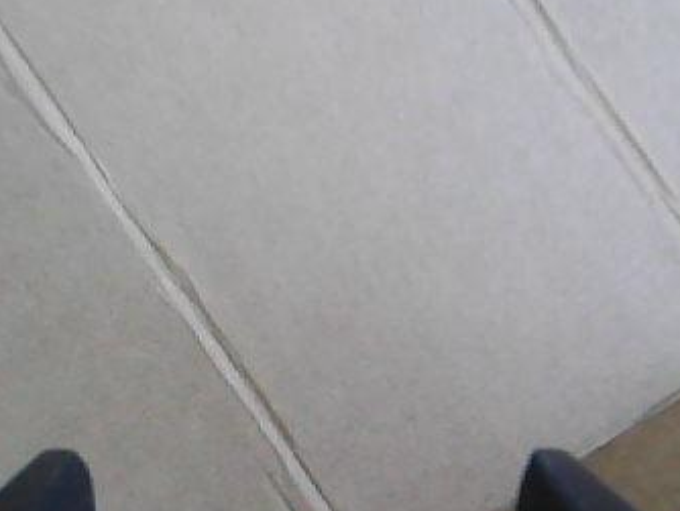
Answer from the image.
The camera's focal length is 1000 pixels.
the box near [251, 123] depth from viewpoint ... 224 millimetres
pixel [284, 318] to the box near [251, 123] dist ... 44 millimetres
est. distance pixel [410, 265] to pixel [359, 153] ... 27 millimetres
